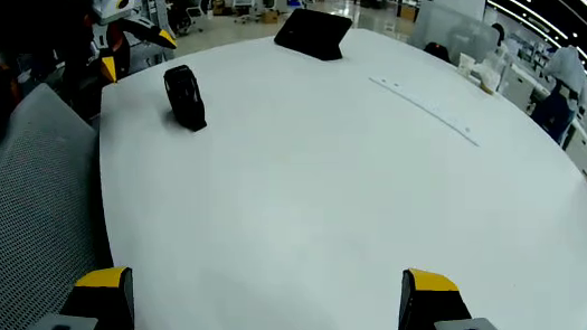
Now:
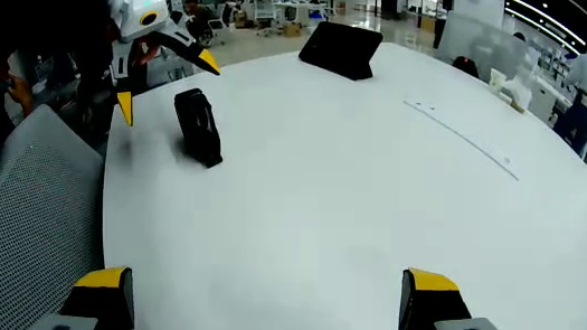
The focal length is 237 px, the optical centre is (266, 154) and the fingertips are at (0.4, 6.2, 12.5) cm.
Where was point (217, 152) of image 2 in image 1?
[202, 119]
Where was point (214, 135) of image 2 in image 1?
[199, 105]
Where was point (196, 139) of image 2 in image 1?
[183, 109]
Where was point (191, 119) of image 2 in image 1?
[180, 90]
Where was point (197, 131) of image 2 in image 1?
[184, 101]
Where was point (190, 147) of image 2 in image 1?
[178, 115]
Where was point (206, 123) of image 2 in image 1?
[193, 93]
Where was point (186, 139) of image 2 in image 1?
[174, 109]
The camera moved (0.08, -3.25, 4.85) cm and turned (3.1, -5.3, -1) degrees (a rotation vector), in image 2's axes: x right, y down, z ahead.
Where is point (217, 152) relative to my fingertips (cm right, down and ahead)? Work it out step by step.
Same point in image 1: (202, 119)
Lens distortion: too large to triangulate
Depth by eye ≈ 31.5 cm
Right of the camera = (x - centre x) * depth / focal length = (217 - 266) * 31.5 / 237 = -6.5 cm
Down from the camera = (y - centre y) * depth / focal length = (152 - 154) * 31.5 / 237 = -0.3 cm
Offset = (right, down, depth) - fingertips = (-6.5, -0.3, 31.5) - (0.4, 6.2, 12.5) = (-6.9, -6.5, 19.0) cm
Would closing now pinch that exact spot? no
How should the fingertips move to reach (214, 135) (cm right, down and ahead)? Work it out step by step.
Same point in image 1: (199, 105)
Lens distortion: too large to triangulate
Depth by eye ≈ 30.8 cm
Right of the camera ≈ -7.0 cm
Down from the camera ≈ -2.4 cm
Offset = (right, down, depth) - fingertips = (-7.0, -2.4, 30.8) - (0.4, 6.2, 12.5) = (-7.4, -8.6, 18.3) cm
Would closing now pinch that exact spot? no
